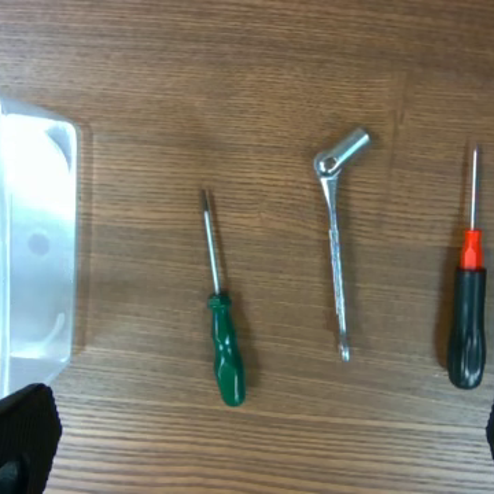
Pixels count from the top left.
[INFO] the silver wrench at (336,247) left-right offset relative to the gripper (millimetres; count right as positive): 37
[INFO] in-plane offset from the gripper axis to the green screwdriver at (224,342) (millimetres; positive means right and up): [-32, -99]
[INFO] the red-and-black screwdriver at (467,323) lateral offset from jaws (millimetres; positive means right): 115
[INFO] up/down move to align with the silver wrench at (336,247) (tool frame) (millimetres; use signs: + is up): -45
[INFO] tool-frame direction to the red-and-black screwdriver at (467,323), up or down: down
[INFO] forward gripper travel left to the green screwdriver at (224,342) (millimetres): 156
